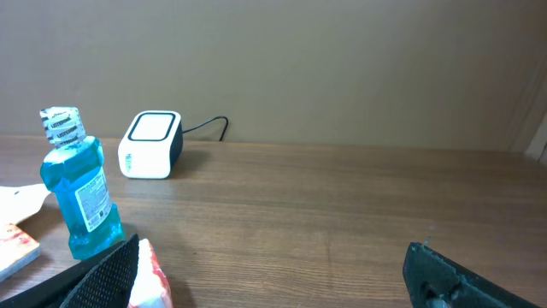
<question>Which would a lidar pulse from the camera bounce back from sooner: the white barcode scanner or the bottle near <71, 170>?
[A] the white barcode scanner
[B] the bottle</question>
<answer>[B]</answer>
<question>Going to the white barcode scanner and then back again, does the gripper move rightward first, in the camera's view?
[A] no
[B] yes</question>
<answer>[A]</answer>
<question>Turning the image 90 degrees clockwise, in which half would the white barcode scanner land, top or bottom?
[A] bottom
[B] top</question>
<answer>[B]</answer>
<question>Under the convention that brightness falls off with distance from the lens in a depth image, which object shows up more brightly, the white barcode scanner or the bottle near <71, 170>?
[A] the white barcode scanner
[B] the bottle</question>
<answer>[B]</answer>
